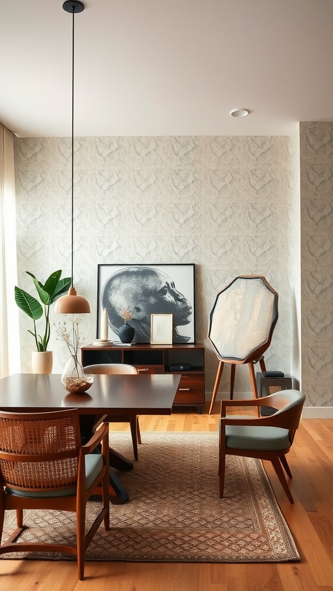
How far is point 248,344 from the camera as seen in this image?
16.4 feet

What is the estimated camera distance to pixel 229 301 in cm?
533

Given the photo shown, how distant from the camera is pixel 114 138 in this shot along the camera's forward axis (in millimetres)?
5797

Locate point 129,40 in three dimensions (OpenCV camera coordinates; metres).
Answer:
(-0.26, -1.83, 3.51)

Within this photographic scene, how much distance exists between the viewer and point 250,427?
3.21 m

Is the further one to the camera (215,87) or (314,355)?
(314,355)

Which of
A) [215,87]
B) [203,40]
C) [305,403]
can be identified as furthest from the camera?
[305,403]

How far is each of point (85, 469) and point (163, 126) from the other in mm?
4154

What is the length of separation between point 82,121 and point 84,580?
4.41 m

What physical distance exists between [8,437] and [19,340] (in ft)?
12.7

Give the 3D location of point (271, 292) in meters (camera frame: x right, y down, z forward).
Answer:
(1.09, -0.03, 5.08)

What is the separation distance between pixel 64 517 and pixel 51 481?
0.78m

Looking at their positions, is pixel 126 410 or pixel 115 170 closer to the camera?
pixel 126 410

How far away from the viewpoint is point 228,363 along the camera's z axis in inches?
224

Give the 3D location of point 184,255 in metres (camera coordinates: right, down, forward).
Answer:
(0.21, -0.47, 5.77)

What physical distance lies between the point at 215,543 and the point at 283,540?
350 millimetres

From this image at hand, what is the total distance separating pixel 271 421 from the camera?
9.59 feet

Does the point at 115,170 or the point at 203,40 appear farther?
the point at 115,170

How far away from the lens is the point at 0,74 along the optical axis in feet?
13.3

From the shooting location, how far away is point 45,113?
5.01 meters

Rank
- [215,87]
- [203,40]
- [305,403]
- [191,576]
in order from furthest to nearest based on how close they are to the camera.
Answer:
[305,403] > [215,87] > [203,40] > [191,576]

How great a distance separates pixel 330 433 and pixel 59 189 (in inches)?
157

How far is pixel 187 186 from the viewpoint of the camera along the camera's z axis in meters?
5.75
